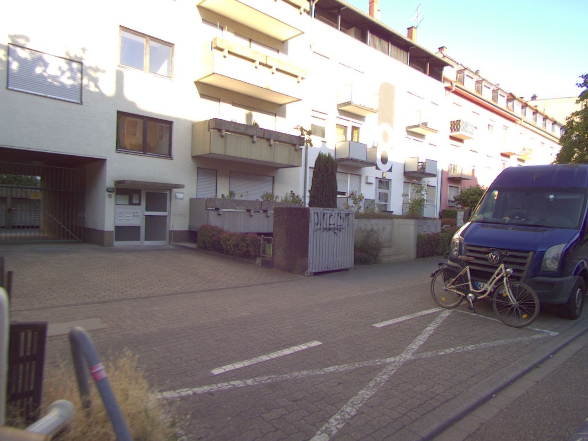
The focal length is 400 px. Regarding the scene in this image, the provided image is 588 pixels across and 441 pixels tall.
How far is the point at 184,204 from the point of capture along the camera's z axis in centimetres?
1489

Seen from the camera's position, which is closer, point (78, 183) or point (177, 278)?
point (177, 278)

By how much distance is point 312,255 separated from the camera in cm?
933

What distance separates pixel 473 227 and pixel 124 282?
6.54 m

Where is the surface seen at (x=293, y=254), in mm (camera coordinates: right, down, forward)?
(-20, 801, 9646)

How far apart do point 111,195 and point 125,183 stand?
0.59 metres

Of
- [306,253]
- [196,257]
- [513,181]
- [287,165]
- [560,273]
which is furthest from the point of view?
[287,165]

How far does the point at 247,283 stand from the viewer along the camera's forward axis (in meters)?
7.86

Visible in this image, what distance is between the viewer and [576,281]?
6190 mm

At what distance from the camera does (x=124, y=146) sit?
15.6 meters

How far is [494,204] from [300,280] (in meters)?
4.33

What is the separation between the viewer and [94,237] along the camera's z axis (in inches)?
545

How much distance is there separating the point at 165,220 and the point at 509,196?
439 inches

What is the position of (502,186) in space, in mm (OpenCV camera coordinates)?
(4070, -633, 7843)

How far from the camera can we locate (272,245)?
10.3 meters

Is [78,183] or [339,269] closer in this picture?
[339,269]

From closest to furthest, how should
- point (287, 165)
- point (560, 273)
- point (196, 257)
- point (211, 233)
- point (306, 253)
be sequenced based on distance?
1. point (560, 273)
2. point (306, 253)
3. point (196, 257)
4. point (211, 233)
5. point (287, 165)

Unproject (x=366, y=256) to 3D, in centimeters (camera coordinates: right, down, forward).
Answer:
(194, 92, 1069)

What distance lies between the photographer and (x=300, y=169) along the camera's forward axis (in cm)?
1903

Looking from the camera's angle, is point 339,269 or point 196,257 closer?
point 339,269

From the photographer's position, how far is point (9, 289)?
641 centimetres

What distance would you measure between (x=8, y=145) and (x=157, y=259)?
18.1 feet

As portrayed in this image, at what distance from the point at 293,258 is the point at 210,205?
5.34 meters
